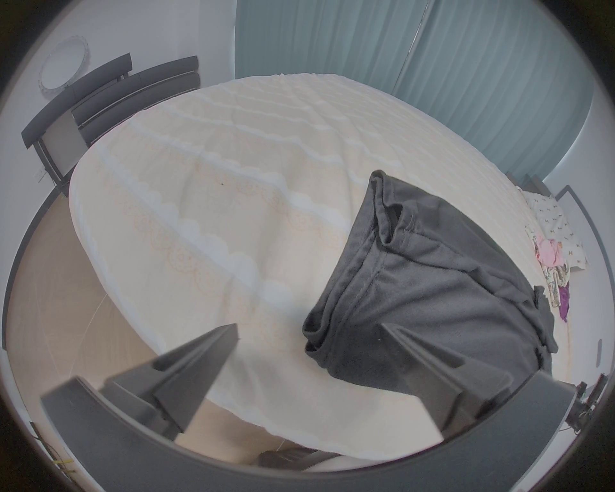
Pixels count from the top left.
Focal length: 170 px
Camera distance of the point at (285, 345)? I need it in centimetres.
Approximately 8.5 centimeters.

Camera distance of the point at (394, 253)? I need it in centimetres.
Approximately 13.3 centimeters.

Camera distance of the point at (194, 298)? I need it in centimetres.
Approximately 8.6 centimeters.

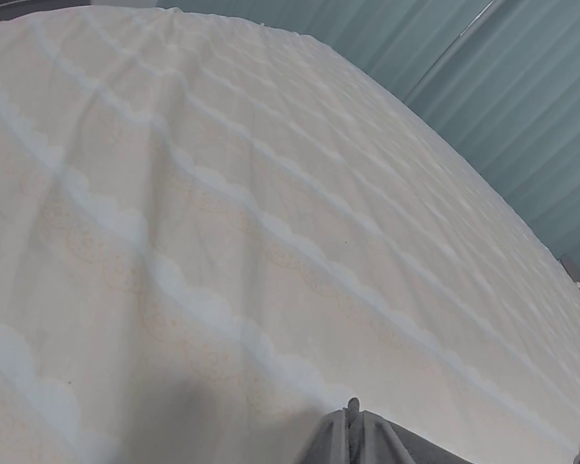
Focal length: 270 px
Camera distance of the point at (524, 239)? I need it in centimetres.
Approximately 62.3 centimeters.

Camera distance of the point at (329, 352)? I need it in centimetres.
Approximately 13.7 centimeters.

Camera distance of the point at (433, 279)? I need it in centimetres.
Approximately 23.2 centimeters.

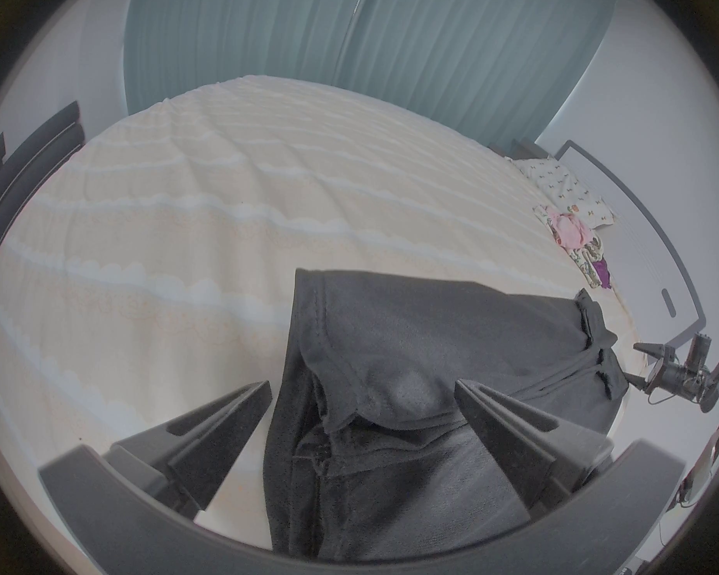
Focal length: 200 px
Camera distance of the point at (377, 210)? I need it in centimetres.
Approximately 19.3 centimeters.

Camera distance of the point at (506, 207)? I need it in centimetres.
Approximately 36.3 centimeters.

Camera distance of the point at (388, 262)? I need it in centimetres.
Approximately 15.8 centimeters.

